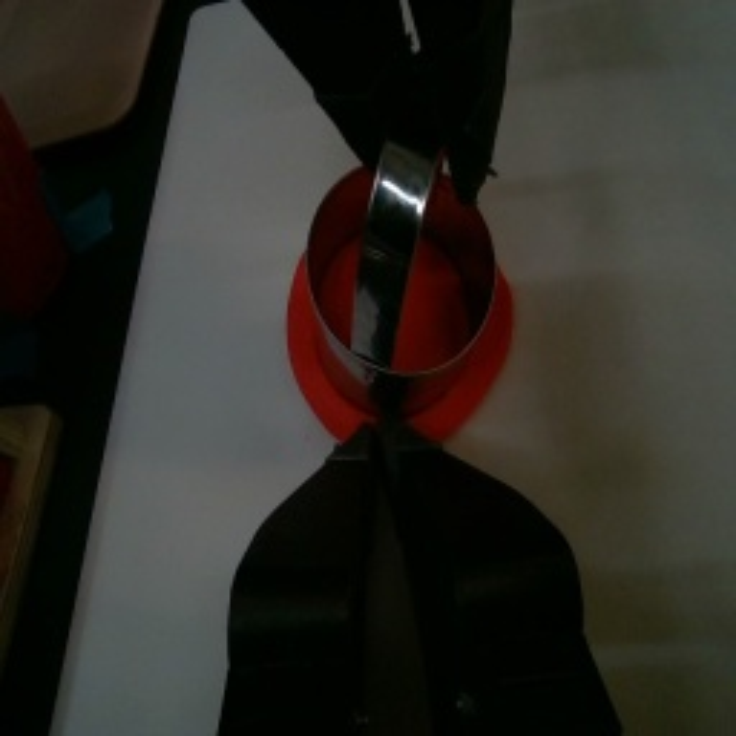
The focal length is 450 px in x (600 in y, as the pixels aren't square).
Q: With point (x=4, y=524) as zero, what's the depth of point (x=291, y=84)? Measure in centimeters. A rough figure will do.
A: ~6 centimeters
Q: How far into the scene is point (x=12, y=294), counting from the camera? Measure in centimeters. A rough figure will do.
A: ~19 centimeters
Q: distance point (x=12, y=294) and point (x=291, y=84)
Measure in centimeters. A rough figure will do.
A: ~15 centimeters
